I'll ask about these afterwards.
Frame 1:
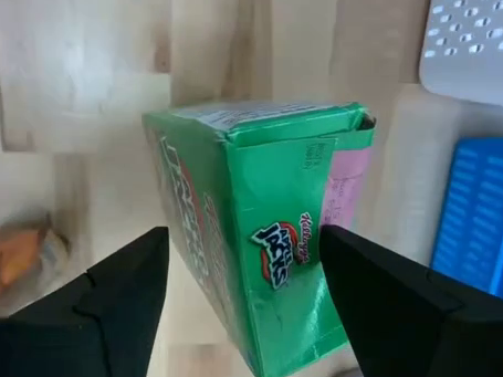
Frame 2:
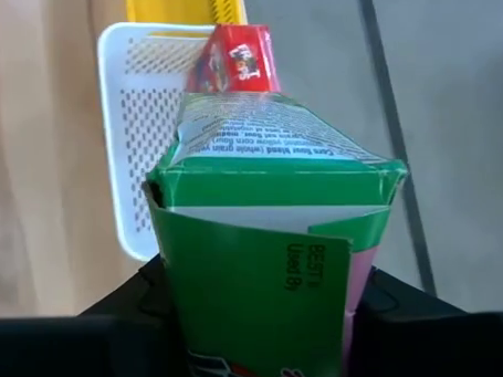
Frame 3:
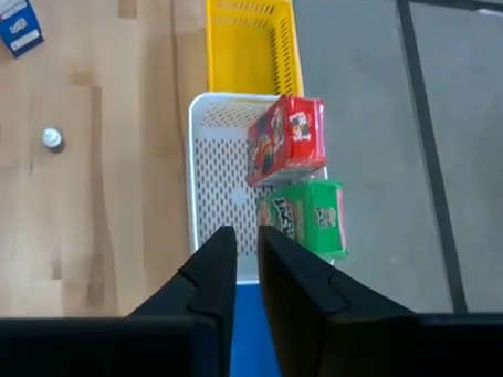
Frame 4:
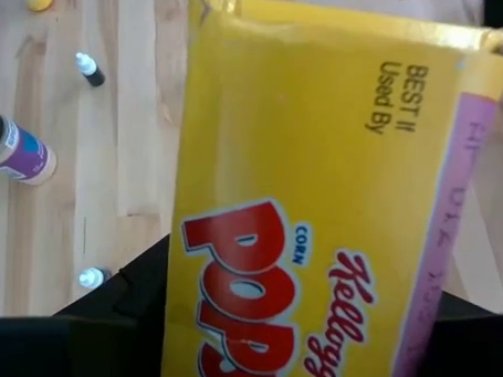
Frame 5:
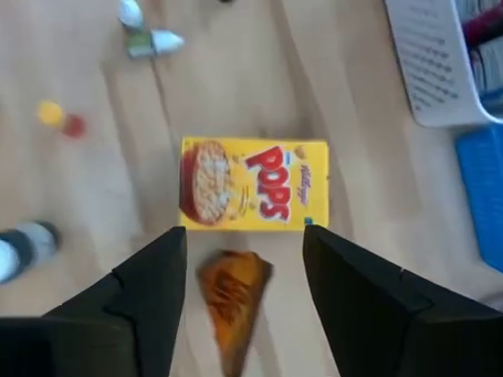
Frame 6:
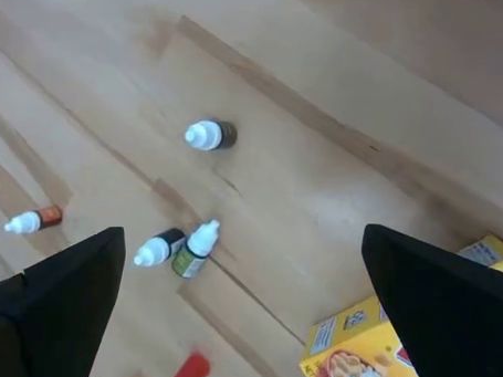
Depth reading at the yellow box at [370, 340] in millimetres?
That's 187 millimetres.

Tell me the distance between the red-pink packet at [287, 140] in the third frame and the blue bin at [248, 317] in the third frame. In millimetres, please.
About 215 millimetres, straight-line.

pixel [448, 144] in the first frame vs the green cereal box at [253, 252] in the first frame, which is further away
Pixel [448, 144] in the first frame is the more distant one.

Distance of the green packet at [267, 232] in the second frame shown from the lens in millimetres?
Around 53 millimetres.

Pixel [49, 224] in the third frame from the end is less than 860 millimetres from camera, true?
Yes

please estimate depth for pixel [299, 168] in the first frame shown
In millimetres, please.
The camera is 92 millimetres from pixel [299, 168] in the first frame shown.

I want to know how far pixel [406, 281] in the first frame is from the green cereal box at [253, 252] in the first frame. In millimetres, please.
That's roughly 36 millimetres.

